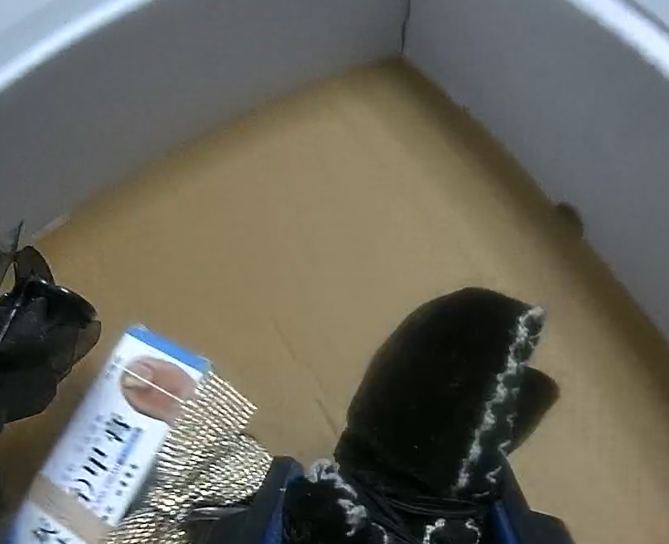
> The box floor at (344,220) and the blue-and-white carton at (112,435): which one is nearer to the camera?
Between the box floor at (344,220) and the blue-and-white carton at (112,435), the one that comes first in depth is the blue-and-white carton.
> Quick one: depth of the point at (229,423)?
The range from the camera to the point at (229,423) is 0.174 m.
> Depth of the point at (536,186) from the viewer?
Relative to the camera, the point at (536,186) sits at a depth of 0.241 m.
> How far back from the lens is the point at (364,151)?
The distance between the lens and the point at (364,151) is 0.265 m.
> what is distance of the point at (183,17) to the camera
In camera coordinates, the point at (183,17) has a depth of 0.203 m.
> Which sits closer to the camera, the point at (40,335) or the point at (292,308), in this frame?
Looking at the point at (40,335) and the point at (292,308), what sits nearer the lens is the point at (40,335).
